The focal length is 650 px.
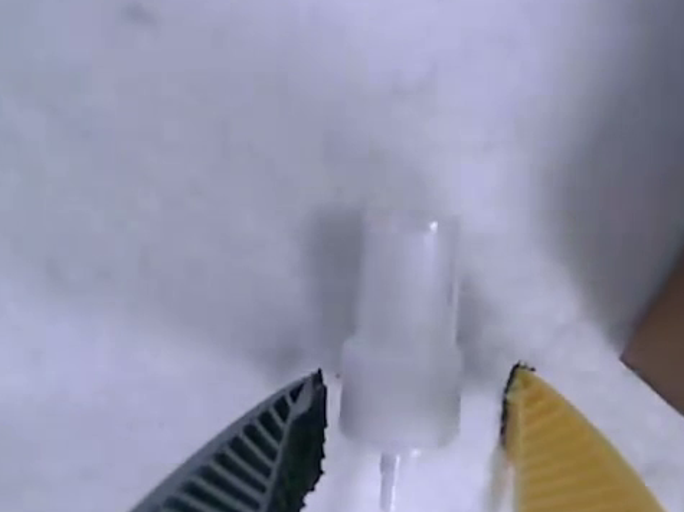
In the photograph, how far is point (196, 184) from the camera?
124 millimetres

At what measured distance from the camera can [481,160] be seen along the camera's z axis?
12.9 centimetres

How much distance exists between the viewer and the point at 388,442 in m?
0.12

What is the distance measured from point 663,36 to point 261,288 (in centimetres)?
9.4

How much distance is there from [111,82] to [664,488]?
148 mm

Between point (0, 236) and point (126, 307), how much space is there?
2.5 cm

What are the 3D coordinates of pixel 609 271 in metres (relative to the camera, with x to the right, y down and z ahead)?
(0.057, 0.003, 0.137)

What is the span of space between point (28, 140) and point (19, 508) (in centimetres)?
7.3

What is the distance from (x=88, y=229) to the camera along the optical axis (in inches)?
4.85

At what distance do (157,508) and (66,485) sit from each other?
51 mm

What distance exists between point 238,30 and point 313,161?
2.6cm

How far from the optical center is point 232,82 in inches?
4.75

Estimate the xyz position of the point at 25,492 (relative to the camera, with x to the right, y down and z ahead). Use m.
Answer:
(-0.063, 0.048, 0.132)

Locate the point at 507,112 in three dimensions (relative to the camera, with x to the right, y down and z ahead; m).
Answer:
(0.033, -0.028, 0.127)

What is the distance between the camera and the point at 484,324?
136 millimetres

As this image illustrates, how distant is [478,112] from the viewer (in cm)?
12.7

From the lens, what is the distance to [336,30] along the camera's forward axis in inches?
4.75

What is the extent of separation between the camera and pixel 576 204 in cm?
13.3
